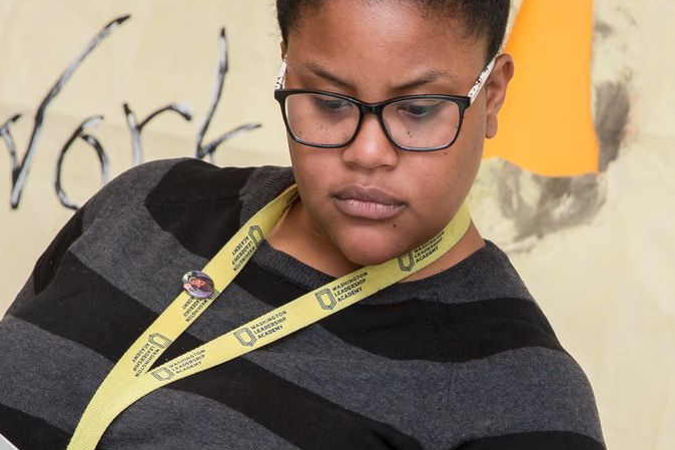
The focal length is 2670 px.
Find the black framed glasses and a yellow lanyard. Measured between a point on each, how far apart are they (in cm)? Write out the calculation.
Black framed glasses: at (390, 114), depth ≈ 183.8 cm
Yellow lanyard: at (243, 335), depth ≈ 188.7 cm
Gap in the image plane ≈ 18.5 cm
Depth gap = 188.7 - 183.8 = 4.9 cm
Straight-line distance = √(gap in the image plane² + depth gap²) = √(18.5² + 4.9²) = 19.1 cm
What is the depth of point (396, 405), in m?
1.861
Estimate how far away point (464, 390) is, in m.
1.868
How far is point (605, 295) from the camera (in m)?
2.496
